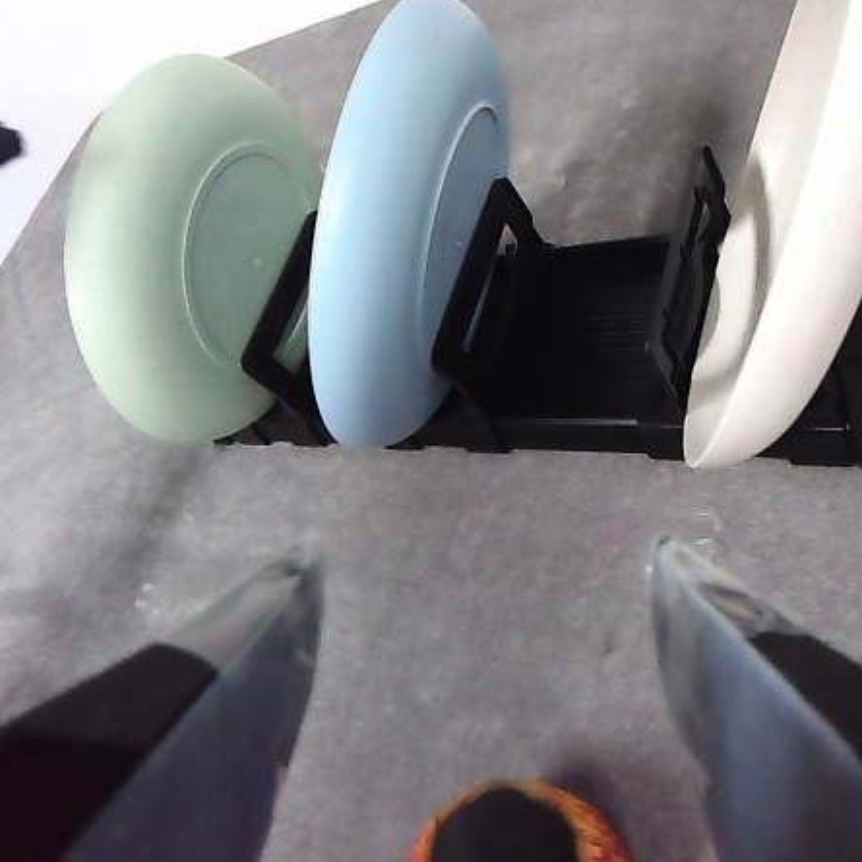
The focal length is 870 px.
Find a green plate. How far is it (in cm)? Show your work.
Position in the image: (196, 183)
Opposite edges: (143, 428), (224, 61)
Apparent size = √((224 - 143)² + (428 - 61)²) = 376 px
Real size ≈ 18.0 cm
Depth = focal length × real size / apparent size = 870 × 18.0 / 376 = 41.6 cm
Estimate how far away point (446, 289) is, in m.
0.377
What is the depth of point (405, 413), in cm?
37.5
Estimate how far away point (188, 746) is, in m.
0.084
